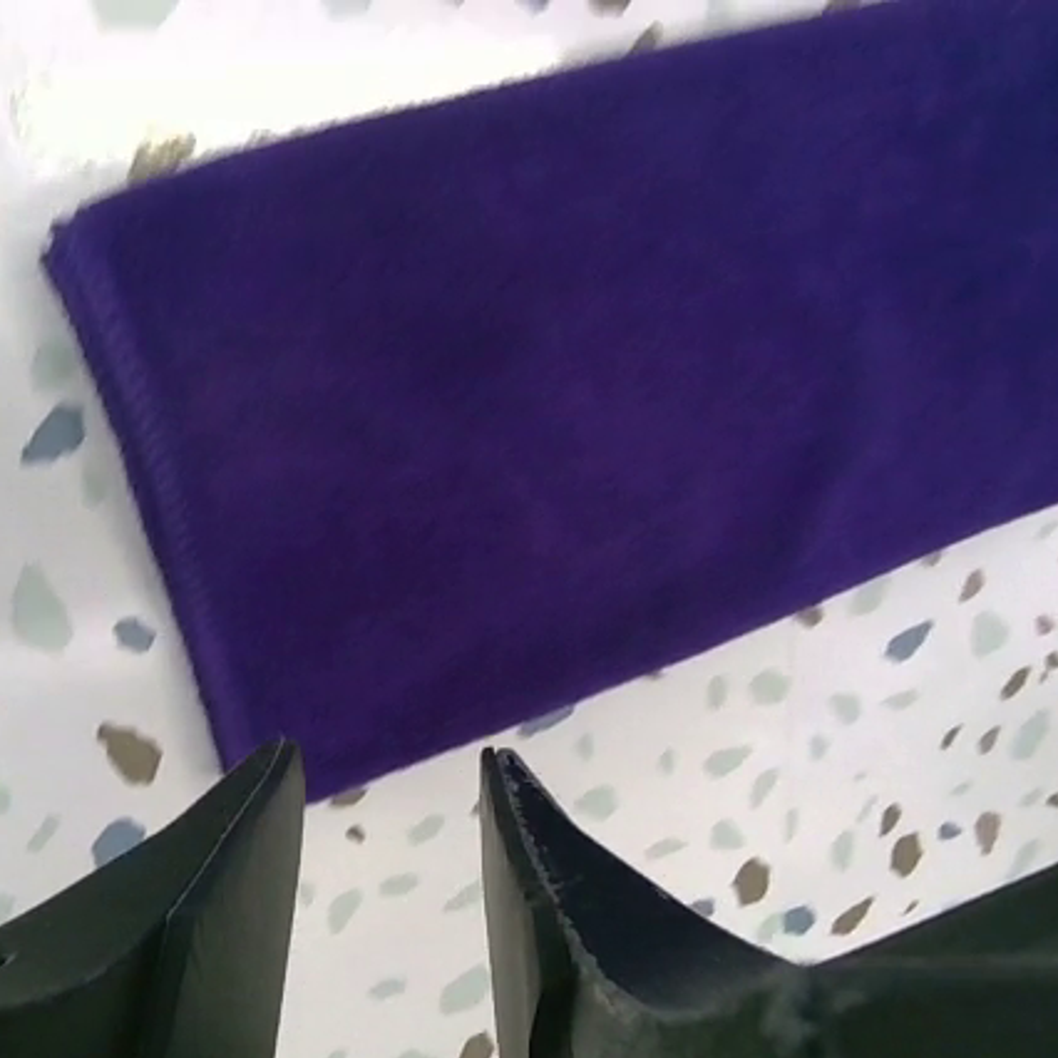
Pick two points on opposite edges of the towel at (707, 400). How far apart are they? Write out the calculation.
Actual size: about 15.5 cm
Edges: (590, 67), (784, 615)
Size in pixels = sqrt((784 - 590)^2 + (615 - 67)^2) = 581 px
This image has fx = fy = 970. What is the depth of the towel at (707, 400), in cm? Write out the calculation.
Depth = focal length * actual size / size in pixels = 970 * 15.5 / 581 = 25.9 cm
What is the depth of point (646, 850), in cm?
31.0
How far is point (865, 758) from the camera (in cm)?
33.4
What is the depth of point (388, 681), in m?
0.25
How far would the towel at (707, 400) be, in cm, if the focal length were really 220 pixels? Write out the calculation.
Depth = focal length * actual size / size in pixels = 220 * 15.5 / 581 = 5.9 cm
